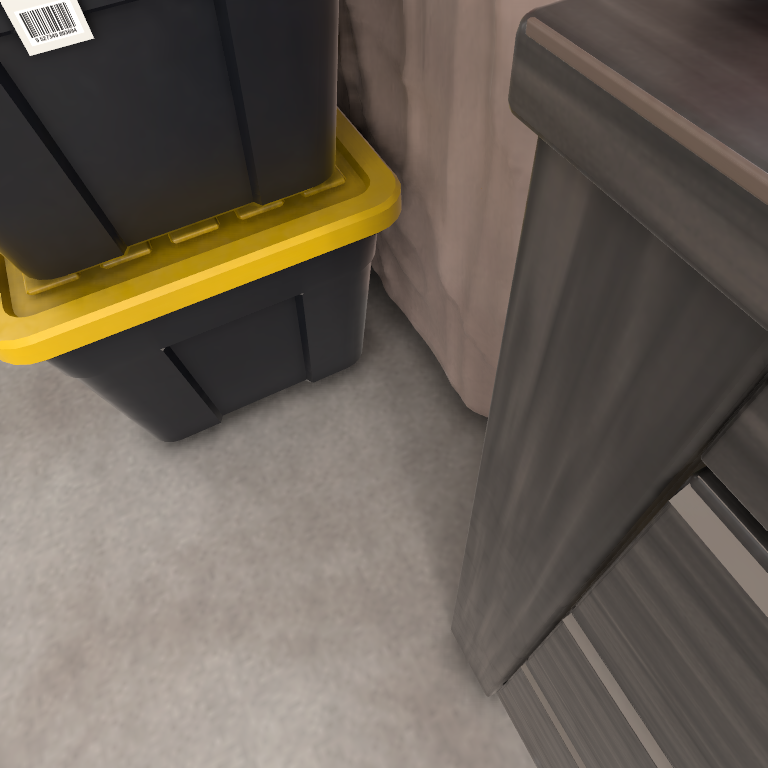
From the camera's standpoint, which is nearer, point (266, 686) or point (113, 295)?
point (113, 295)

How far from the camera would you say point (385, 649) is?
76.5cm

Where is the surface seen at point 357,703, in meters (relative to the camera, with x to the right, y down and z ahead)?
(-0.034, 0.407, 0.732)

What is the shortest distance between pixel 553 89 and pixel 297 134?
1.774 feet

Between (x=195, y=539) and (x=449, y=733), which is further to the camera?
(x=195, y=539)

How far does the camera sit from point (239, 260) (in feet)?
2.160

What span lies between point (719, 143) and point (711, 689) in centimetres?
19.4

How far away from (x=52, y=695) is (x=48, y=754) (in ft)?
0.222

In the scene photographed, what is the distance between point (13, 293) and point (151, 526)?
0.398 meters

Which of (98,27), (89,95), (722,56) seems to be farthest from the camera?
(89,95)

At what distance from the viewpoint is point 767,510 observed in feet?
0.513

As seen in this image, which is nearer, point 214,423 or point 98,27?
point 98,27

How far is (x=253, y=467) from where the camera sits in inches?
36.57

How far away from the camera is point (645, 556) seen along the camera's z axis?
8.45 inches

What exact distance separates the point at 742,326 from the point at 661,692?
0.191 metres

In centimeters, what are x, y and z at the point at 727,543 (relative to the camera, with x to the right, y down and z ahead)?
(10.3, 4.8, 17.2)

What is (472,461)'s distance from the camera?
0.912 m

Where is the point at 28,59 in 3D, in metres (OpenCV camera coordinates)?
(-0.291, -0.266, 0.470)

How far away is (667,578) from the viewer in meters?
0.207

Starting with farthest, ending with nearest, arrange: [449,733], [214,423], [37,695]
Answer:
1. [214,423]
2. [37,695]
3. [449,733]

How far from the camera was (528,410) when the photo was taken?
0.261 meters

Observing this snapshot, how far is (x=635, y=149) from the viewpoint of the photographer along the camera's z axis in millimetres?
131

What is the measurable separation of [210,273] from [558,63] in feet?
1.852
